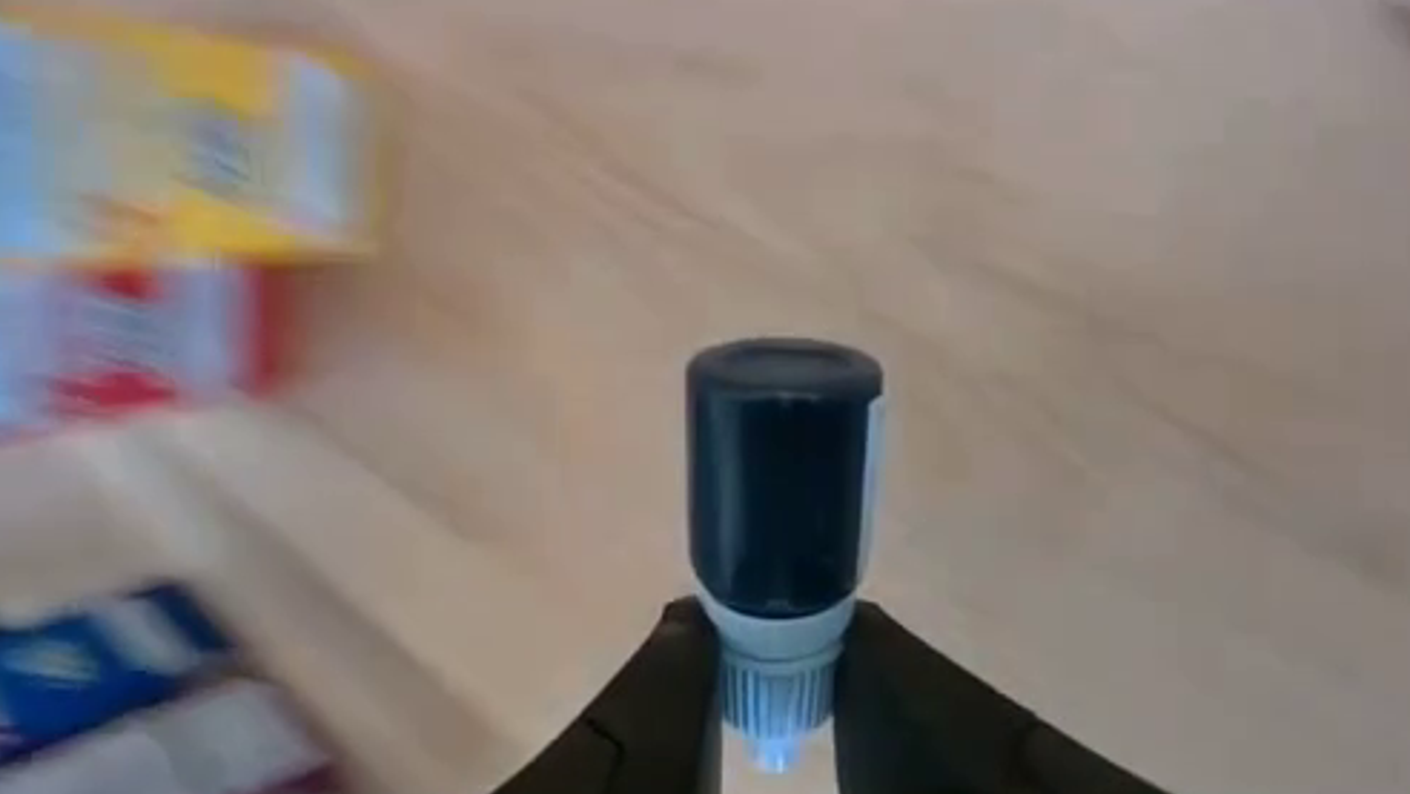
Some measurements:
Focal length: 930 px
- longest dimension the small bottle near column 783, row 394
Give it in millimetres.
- ~47 millimetres
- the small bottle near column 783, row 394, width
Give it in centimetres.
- ~1.7 centimetres
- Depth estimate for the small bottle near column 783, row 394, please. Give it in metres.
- ~0.084 metres
